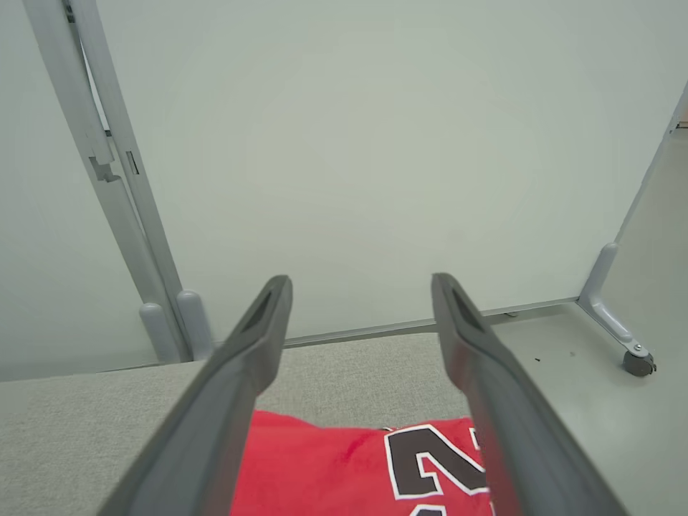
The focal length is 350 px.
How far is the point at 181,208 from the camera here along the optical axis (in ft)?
1.81

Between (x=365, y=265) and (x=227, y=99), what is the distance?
36.6cm

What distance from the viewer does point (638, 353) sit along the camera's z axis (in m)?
0.65

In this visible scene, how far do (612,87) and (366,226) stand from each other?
0.48m

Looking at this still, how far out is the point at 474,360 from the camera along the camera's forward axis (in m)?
0.08

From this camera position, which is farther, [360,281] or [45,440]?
[360,281]

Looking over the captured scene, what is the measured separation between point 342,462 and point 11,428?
0.894 feet

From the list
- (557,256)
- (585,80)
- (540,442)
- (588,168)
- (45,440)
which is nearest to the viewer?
(540,442)

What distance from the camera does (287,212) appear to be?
0.59 m

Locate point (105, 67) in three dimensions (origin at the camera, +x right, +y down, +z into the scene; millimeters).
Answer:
(-296, -238, 433)

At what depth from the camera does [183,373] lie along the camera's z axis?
34.4cm

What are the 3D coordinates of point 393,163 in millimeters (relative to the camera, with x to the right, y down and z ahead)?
(82, -155, 578)

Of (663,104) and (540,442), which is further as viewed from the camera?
(663,104)

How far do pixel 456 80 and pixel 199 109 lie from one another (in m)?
0.38

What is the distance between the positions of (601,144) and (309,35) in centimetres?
55.9

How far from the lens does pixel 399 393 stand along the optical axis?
0.34 m

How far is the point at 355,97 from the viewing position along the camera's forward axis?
0.51 m

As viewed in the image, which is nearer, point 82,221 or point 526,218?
point 82,221

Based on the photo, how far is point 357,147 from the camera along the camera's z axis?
1.816 ft

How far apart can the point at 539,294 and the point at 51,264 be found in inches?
38.09

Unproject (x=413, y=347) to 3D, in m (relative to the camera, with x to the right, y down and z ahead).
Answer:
(0.079, 0.100, 0.393)

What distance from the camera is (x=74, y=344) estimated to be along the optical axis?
63.3 cm

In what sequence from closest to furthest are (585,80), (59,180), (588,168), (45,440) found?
(45,440)
(59,180)
(585,80)
(588,168)
